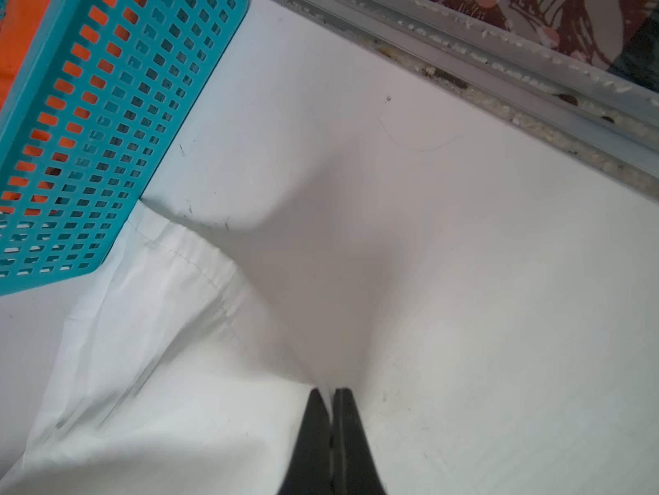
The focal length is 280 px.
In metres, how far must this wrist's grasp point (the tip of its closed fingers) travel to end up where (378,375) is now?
0.078

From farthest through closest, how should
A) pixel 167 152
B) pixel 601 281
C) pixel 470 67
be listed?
pixel 167 152 → pixel 470 67 → pixel 601 281

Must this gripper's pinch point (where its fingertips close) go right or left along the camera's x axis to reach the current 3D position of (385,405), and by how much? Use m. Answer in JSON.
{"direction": "right", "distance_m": 0.032}

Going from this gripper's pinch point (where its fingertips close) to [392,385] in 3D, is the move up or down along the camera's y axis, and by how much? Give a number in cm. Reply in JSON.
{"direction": "down", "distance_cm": 2.4}

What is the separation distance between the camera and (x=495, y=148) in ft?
0.512

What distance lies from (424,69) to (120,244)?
0.283 meters

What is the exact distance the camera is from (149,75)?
203 mm

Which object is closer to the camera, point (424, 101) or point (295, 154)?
point (424, 101)

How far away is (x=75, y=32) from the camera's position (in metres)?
0.152

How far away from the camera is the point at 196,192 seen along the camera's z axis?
0.231 m

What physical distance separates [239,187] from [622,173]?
8.97 inches

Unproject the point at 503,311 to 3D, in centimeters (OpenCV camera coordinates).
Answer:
(9.1, 3.1, 14.5)

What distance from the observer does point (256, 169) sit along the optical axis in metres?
0.212

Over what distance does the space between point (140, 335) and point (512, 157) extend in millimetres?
281

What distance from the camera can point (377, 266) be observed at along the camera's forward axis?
171 mm

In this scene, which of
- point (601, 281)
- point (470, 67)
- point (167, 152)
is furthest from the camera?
point (167, 152)

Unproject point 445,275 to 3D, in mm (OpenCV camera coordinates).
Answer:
(66, 15, 157)

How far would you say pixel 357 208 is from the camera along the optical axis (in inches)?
7.09

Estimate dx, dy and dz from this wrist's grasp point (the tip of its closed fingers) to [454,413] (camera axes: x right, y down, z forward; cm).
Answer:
(6.6, 3.3, 5.3)

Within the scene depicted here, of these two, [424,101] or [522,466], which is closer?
[522,466]

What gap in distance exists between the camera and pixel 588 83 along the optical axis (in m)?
0.146

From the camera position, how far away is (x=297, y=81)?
207 millimetres

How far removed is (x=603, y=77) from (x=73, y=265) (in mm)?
387

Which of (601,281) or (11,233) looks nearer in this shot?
(601,281)

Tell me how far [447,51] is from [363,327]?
16.9cm

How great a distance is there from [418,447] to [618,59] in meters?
0.218

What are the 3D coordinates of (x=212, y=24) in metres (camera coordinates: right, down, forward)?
(-0.091, -0.161, 0.214)
